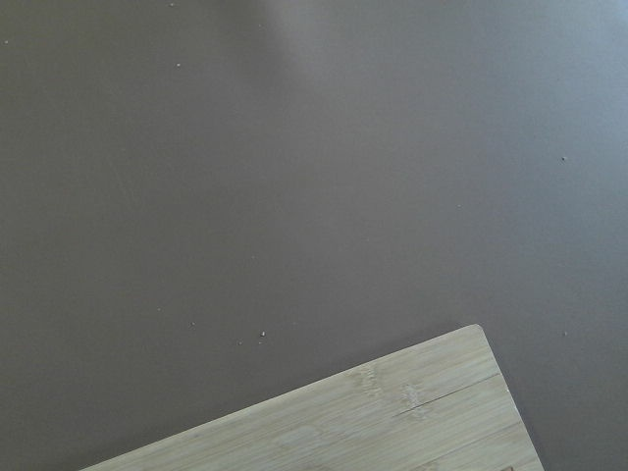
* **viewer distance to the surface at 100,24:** 35 centimetres
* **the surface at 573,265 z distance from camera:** 34 centimetres
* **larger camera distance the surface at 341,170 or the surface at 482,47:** the surface at 482,47
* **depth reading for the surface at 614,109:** 40 centimetres
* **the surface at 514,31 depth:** 41 centimetres
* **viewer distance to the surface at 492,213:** 35 centimetres
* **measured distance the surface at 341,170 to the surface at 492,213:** 12 centimetres
